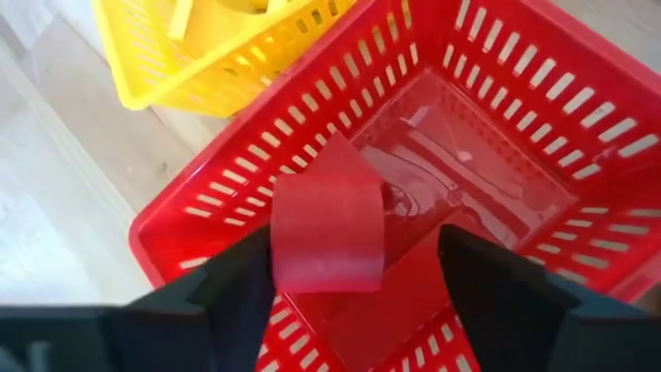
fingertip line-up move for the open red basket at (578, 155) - 8.8 cm to the right and 2.0 cm up
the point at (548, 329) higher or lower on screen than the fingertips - lower
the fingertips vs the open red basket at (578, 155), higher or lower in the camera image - lower
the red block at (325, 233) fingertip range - 1.9 cm
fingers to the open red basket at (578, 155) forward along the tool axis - 3.0 cm
